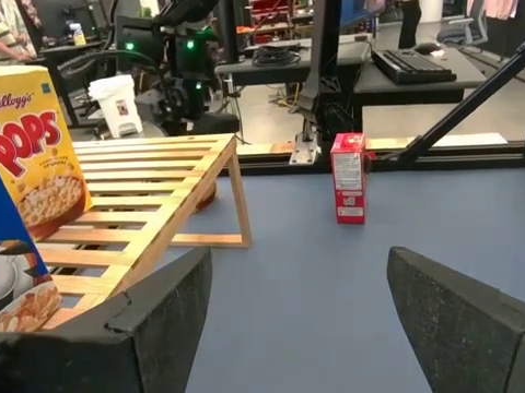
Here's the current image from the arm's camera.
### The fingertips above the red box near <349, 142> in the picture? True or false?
false

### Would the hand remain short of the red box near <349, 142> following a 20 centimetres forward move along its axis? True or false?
true

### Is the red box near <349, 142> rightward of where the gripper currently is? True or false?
true

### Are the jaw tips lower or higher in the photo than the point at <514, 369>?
higher

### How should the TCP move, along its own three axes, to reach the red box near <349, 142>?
right by 10.1 centimetres / down by 3.8 centimetres / forward by 39.8 centimetres

